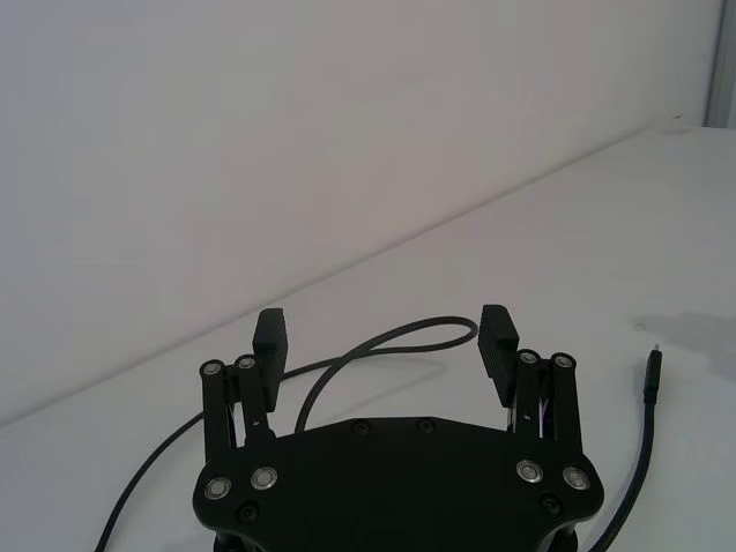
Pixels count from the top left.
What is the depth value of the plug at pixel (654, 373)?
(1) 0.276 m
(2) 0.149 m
1
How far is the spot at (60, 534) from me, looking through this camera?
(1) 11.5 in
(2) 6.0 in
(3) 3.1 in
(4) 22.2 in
1
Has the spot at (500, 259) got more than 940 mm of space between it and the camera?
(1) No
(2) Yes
1
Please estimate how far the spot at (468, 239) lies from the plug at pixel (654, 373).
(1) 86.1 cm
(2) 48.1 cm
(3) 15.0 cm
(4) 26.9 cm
4
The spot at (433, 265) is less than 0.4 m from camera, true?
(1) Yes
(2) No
2
